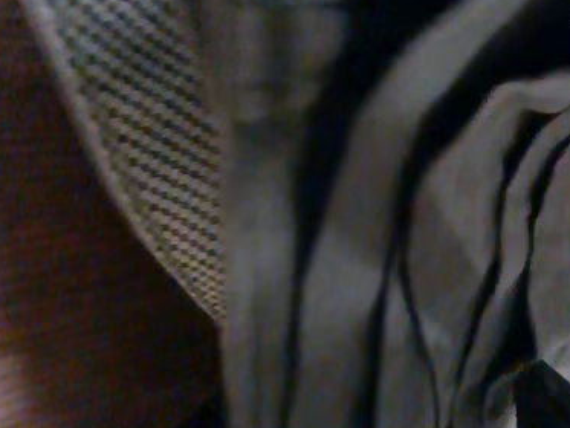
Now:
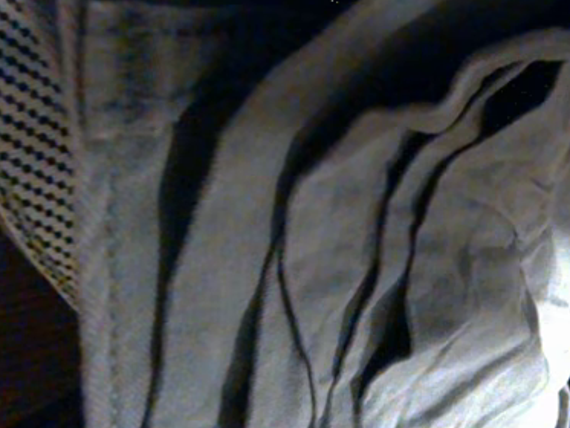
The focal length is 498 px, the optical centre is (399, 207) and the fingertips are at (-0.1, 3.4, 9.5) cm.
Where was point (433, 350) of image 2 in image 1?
[553, 349]
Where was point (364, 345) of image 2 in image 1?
[485, 348]
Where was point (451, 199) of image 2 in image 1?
[568, 186]
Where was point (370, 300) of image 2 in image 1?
[492, 298]
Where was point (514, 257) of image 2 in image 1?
out of view
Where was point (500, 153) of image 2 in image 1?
out of view
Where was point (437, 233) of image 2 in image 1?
[555, 224]
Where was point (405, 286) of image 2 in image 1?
[526, 282]
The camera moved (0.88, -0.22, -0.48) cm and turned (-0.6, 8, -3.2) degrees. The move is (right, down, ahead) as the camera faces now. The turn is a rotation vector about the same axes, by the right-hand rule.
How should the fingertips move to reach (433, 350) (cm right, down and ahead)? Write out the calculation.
Same point in image 1: (553, 349)
Lens distortion: small
With the camera's turn undone = (553, 349) rotated by (0.6, -8, 3.2) degrees = (472, 345)
Shift in x = 472 - 433 = 39 px
Pixels from centre = 472 - 399 = 73 px
Depth = (focal length * move right - pixels from centre * move ahead) / shift = (498 * 0.88 - 73 * (-0.48)) / 39 = (438.24 - (-35.04)) / 39 = 473.28 / 39 = 12.1 cm
Right of the camera = (x - centre x) * depth / focal length = (433 - 399) * 12.1 / 498 = 0.8 cm
Down from the camera = (y - centre y) * depth / focal length = (350 - 207) * 12.1 / 498 = 3.5 cm
From the fingertips = (right, down, depth) - fingertips = (0.8, 3.5, 12.1) - (-0.1, 3.4, 9.5) = (0.9, 0.1, 2.6) cm
Between the fingers? no
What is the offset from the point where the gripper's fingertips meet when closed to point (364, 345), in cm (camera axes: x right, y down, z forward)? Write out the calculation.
Same point in image 1: (485, 348)
Lens distortion: small
With the camera's turn undone = (485, 348) rotated by (0.6, -8, 3.2) degrees = (407, 343)
Shift in x = 407 - 364 = 43 px
Pixels from centre = 407 - 399 = 8 px
Depth = (focal length * move right - pixels from centre * move ahead) / shift = (498 * 0.88 - 8 * (-0.48)) / 43 = (438.24 - (-3.84)) / 43 = 442.08 / 43 = 10.3 cm
Right of the camera = (x - centre x) * depth / focal length = (364 - 399) * 10.3 / 498 = -0.7 cm
Down from the camera = (y - centre y) * depth / focal length = (345 - 207) * 10.3 / 498 = 2.9 cm
From the fingertips = (right, down, depth) - fingertips = (-0.7, 2.9, 10.3) - (-0.1, 3.4, 9.5) = (-0.6, -0.5, 0.8) cm
Between the fingers? maybe
